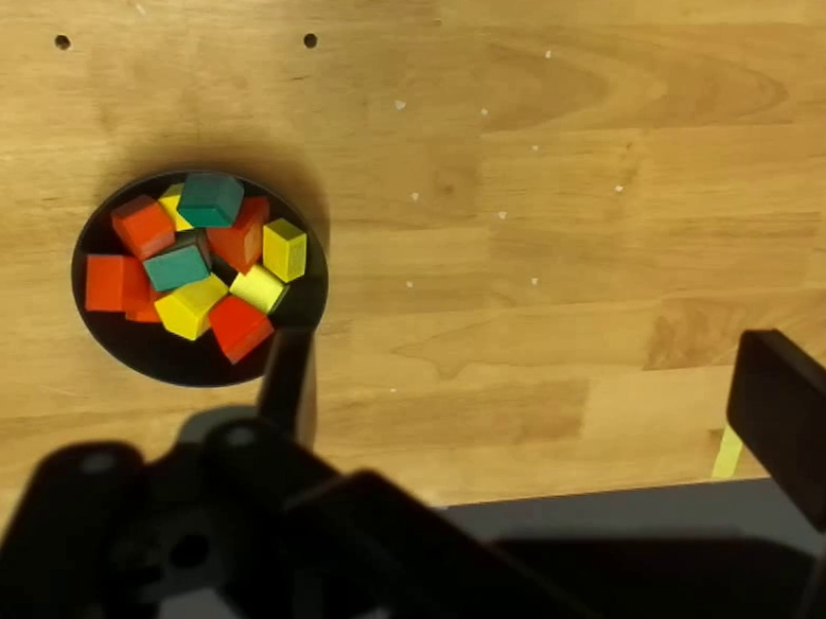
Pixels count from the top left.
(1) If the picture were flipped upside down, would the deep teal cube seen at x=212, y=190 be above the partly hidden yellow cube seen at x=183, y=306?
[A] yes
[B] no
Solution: B
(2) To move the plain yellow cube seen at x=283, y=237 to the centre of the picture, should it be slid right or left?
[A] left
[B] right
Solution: B
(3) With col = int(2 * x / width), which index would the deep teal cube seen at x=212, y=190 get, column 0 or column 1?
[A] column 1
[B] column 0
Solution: B
